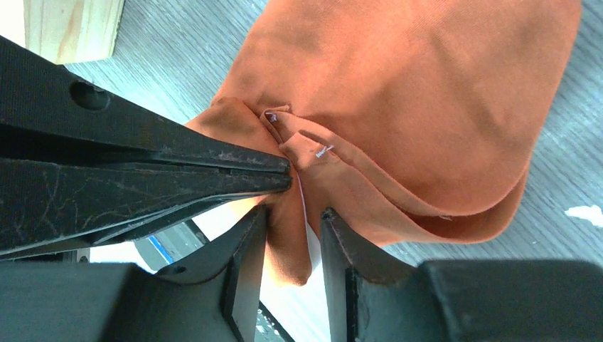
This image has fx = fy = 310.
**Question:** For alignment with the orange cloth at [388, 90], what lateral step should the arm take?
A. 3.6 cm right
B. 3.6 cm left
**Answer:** A. 3.6 cm right

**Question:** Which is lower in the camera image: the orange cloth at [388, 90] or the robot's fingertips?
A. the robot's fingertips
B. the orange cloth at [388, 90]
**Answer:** A. the robot's fingertips

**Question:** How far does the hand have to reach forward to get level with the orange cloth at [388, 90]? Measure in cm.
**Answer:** 1.4 cm

